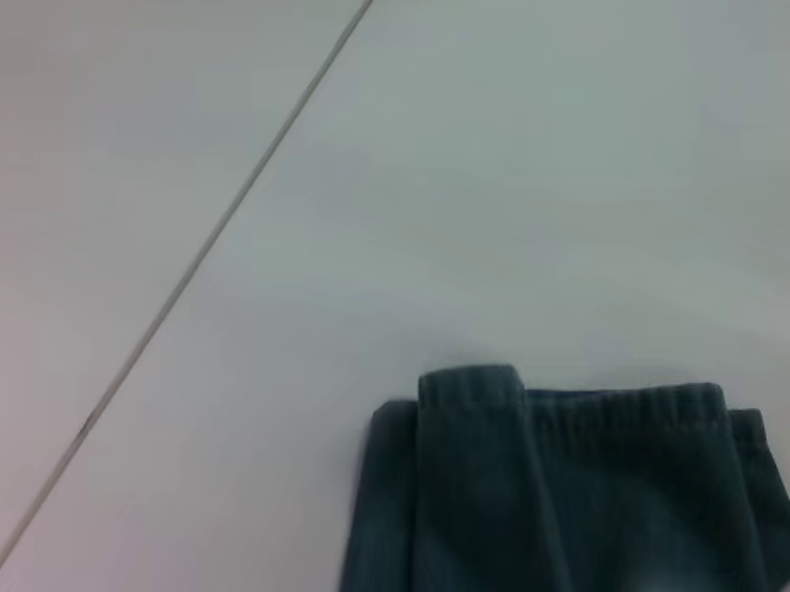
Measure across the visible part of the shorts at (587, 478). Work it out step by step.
Actual size ≈ 19.1 cm
Edge pixels: (358, 478), (780, 478)
Apparent size = 780 − 358 = 422 px
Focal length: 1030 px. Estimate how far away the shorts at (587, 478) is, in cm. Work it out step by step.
Depth = focal length × actual size ÷ apparent size = 1030 × 19.1 ÷ 422 = 46.6 cm
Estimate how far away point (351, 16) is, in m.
0.697
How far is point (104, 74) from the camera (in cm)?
67.6
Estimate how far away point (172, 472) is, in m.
0.503
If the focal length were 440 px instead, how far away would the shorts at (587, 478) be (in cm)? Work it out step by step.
Depth = focal length × actual size ÷ apparent size = 440 × 19.1 ÷ 422 = 19.9 cm
